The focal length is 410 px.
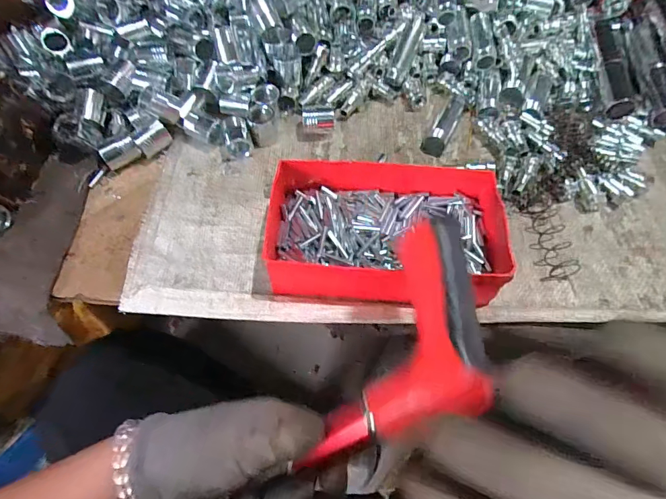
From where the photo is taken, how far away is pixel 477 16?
473 millimetres

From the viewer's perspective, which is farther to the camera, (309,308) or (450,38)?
(450,38)

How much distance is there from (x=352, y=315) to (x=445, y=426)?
0.199 meters

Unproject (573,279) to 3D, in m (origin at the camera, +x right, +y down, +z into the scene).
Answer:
(0.213, 0.027, 0.360)

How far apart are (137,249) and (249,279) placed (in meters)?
0.108

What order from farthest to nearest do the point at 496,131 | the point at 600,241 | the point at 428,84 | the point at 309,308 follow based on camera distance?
the point at 428,84, the point at 496,131, the point at 600,241, the point at 309,308

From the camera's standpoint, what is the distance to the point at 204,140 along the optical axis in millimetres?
423

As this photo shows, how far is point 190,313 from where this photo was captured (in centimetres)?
34.2

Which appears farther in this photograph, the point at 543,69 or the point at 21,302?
the point at 543,69

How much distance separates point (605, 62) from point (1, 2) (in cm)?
67.2

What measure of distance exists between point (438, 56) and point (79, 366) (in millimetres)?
516

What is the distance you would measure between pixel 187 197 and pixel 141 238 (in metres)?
0.058

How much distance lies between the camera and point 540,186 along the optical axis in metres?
0.400

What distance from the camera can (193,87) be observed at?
431 mm

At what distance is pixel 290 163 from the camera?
1.149ft

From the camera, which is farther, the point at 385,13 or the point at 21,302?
the point at 385,13

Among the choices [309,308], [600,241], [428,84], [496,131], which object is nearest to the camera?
[309,308]

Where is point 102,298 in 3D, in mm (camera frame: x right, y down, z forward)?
(-205, 43, 361)

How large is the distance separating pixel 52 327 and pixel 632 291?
0.514 m

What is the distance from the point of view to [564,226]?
39.0cm

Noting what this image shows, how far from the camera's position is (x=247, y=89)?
0.442 metres

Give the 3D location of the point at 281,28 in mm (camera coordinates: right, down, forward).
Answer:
(-55, -238, 437)

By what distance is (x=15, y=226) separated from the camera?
373 mm
